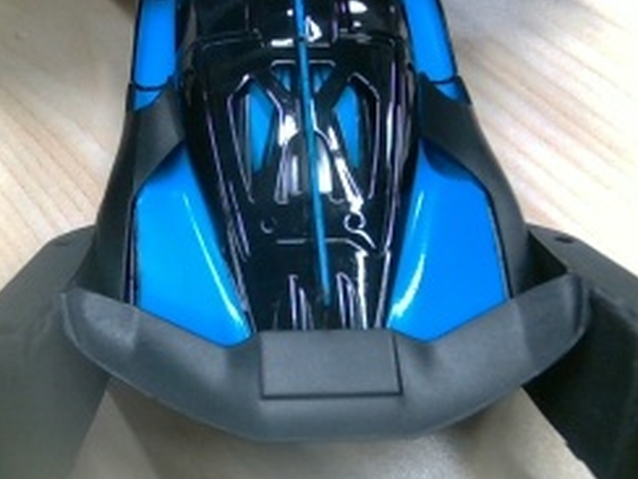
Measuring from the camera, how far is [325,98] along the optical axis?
0.268 ft

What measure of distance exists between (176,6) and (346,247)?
0.181ft

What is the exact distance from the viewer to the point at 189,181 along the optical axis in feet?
0.26

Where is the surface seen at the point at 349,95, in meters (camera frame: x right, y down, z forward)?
(0.004, -0.021, 0.083)

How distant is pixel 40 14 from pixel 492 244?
130 millimetres

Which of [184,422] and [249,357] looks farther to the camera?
[184,422]

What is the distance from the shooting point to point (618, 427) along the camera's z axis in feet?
0.23

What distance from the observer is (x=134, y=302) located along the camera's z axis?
68 millimetres

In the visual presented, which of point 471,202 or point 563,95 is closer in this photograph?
point 471,202

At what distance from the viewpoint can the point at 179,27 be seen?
93mm

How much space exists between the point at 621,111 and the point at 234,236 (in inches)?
4.24

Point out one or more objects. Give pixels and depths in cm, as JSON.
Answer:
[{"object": "car", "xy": [304, 176], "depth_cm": 7.7}]

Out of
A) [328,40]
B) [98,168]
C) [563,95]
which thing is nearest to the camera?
[328,40]

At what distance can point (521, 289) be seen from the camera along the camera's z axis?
7.6cm

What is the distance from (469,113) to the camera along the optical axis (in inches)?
3.49

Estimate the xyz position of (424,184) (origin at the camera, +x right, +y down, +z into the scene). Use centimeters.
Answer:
(1.5, -0.8, 8.2)

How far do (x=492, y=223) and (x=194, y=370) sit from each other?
0.04 m

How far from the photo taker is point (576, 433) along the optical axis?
77 millimetres
